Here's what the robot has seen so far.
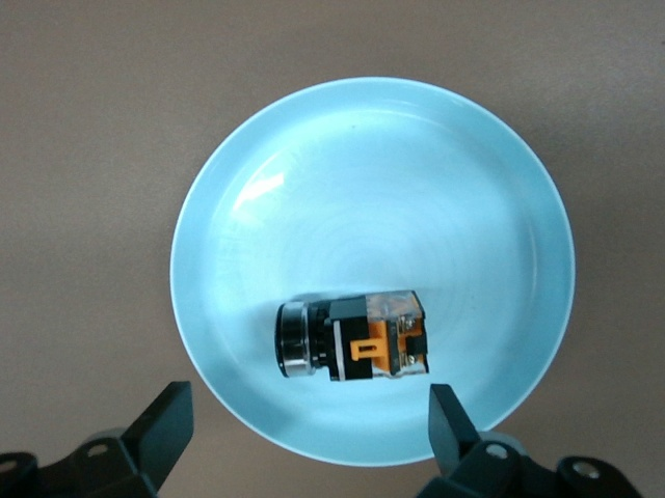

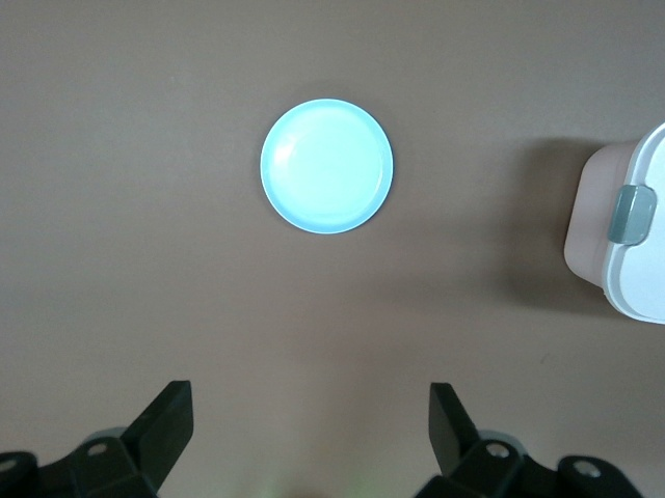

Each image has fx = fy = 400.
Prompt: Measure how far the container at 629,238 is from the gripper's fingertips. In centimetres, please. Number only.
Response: 44.3

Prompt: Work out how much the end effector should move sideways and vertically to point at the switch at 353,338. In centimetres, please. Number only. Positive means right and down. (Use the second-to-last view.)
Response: +1.8, -2.4

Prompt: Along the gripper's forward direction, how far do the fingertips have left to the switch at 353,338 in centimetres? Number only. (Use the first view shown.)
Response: 1.3

